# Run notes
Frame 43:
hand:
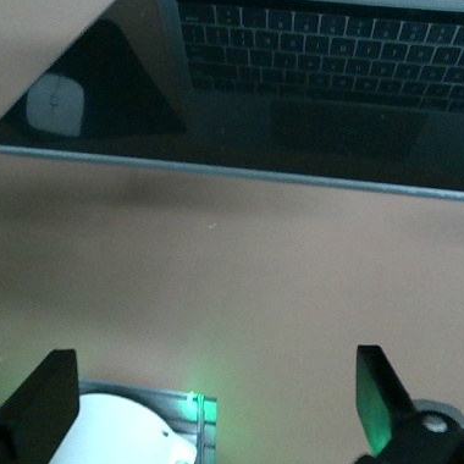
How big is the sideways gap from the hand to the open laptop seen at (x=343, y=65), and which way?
right 5.4 centimeters
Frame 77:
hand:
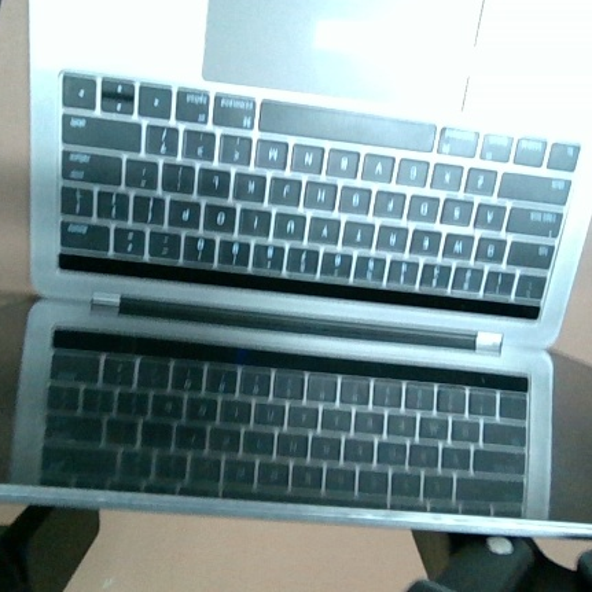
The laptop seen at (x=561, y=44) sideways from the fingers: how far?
right 14.8 centimeters
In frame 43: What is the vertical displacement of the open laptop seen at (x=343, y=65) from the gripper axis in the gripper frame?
up 10.9 centimeters
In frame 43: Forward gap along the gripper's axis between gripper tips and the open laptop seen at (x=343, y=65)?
6.4 centimeters
